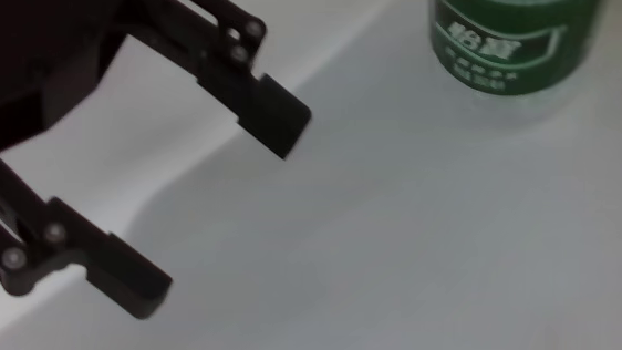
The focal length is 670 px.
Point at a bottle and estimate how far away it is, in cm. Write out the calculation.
Pixel: (512, 28)
Opposite edges: (432, 40), (591, 40)
Apparent size = 591 - 432 = 159 px
True size ≈ 5.2 cm
Depth = focal length · true size / apparent size = 670 · 5.2 / 159 = 21.9 cm
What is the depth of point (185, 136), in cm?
28.4
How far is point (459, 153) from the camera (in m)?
0.264
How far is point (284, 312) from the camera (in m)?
0.256
